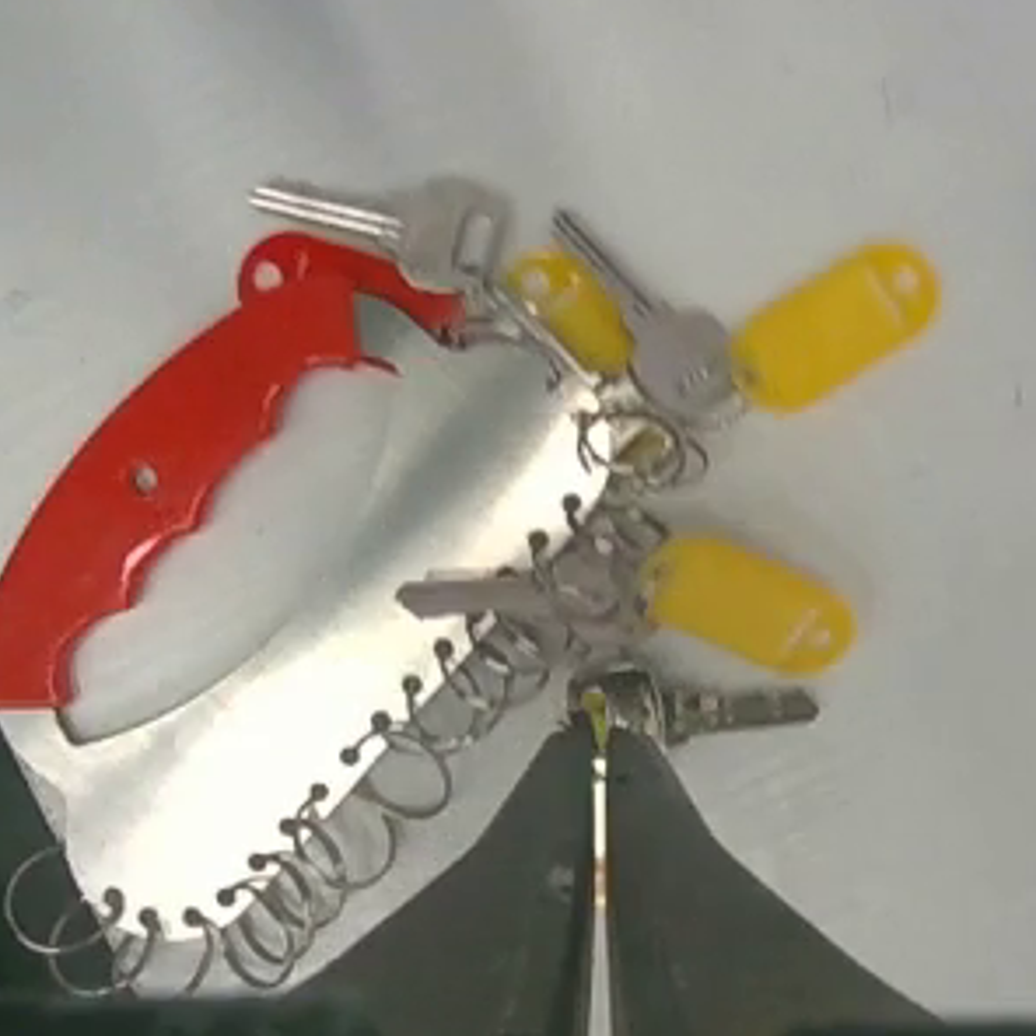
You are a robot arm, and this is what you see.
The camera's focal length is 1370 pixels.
If you cropped inward from the right edge of this photo, which would be cut off first, the yellow tag at (866,302) or the silver key at (439,229)?
The yellow tag
To have a horizontal scan of the image reach the silver key at (439,229) only after the yellow tag at (866,302), should it begin at the right or left edge?
Right
